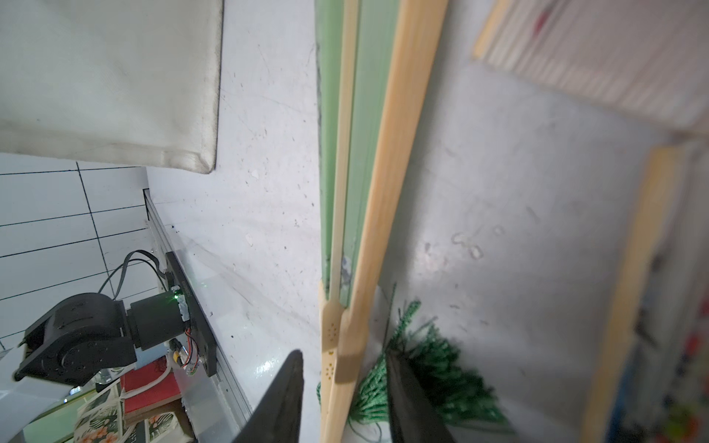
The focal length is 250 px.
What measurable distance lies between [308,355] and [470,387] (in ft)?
0.301

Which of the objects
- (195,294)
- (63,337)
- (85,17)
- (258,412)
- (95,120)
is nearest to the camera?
(258,412)

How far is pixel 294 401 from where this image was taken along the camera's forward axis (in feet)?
0.252

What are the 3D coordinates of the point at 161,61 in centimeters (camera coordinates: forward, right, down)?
(14.4, -10.7, -8.7)

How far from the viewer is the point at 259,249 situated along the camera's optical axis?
162mm

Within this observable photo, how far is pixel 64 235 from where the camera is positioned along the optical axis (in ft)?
1.569

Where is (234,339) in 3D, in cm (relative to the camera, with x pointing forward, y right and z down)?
(23.7, -10.7, 10.5)

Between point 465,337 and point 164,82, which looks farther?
point 164,82

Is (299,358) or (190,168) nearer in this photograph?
(299,358)

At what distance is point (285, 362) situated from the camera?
85 millimetres

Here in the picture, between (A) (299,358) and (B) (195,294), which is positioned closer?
(A) (299,358)

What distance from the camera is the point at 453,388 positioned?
0.253 feet

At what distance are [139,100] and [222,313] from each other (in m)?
0.184

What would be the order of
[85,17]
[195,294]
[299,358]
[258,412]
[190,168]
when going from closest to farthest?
[258,412] → [299,358] → [85,17] → [190,168] → [195,294]

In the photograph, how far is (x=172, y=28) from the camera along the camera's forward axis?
0.138 meters

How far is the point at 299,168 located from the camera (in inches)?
4.50

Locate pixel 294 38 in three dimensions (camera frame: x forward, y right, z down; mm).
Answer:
(101, -21, -70)

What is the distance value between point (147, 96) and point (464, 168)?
0.183 meters

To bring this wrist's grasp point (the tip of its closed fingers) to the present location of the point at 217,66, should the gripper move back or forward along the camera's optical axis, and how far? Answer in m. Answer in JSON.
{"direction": "forward", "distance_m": 0.060}

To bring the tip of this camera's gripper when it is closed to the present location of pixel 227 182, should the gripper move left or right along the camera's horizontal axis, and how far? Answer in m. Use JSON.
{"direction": "left", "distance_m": 0.088}

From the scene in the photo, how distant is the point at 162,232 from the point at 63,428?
0.865 metres

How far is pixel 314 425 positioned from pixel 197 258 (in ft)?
0.706

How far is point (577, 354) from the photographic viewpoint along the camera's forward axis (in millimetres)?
54

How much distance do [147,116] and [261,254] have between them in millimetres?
107

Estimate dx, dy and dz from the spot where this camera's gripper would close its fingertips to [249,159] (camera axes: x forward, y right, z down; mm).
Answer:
(54, -59, -85)

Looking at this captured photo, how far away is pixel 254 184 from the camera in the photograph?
150 mm

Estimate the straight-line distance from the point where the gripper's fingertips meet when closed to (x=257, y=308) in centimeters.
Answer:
11.2
